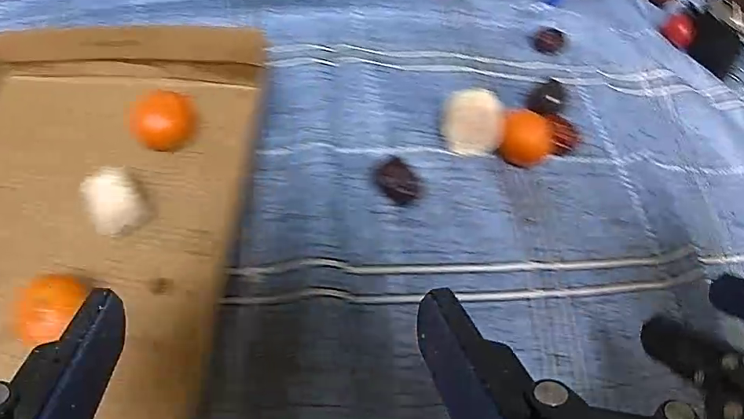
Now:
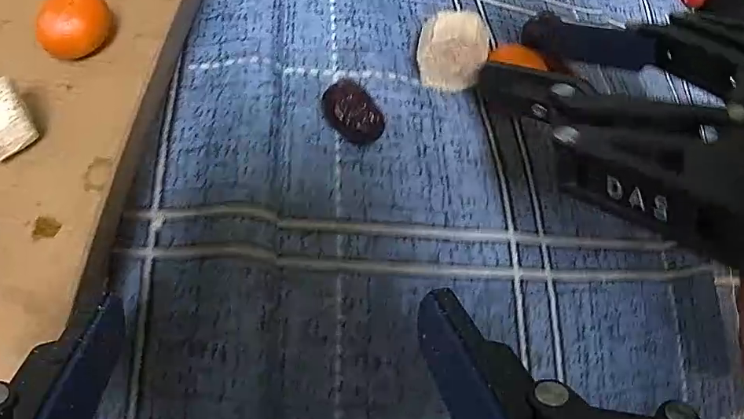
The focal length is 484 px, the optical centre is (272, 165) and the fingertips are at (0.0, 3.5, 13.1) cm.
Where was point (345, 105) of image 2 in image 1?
[391, 176]
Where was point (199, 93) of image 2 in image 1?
[272, 174]
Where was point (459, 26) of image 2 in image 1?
[477, 101]
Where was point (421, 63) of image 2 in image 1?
[449, 135]
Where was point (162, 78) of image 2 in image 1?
[244, 164]
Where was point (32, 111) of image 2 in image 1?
[143, 194]
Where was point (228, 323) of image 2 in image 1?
[312, 350]
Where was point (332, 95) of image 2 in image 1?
[380, 169]
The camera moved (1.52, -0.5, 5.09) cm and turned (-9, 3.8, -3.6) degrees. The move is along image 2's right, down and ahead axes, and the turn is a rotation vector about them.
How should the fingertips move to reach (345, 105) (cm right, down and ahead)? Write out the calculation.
Match in image 1: (391, 176)
Lens distortion: too large to triangulate
Estimated depth ≈ 18.6 cm
Right of the camera = (x - centre x) * depth / focal length = (345 - 272) * 18.6 / 484 = 2.8 cm
Down from the camera = (y - centre y) * depth / focal length = (105 - 165) * 18.6 / 484 = -2.3 cm
From the fingertips = (right, down, depth) - fingertips = (2.8, -2.3, 18.6) - (0.0, 3.5, 13.1) = (2.8, -5.8, 5.5) cm
Would the fingertips close on that exact spot? no
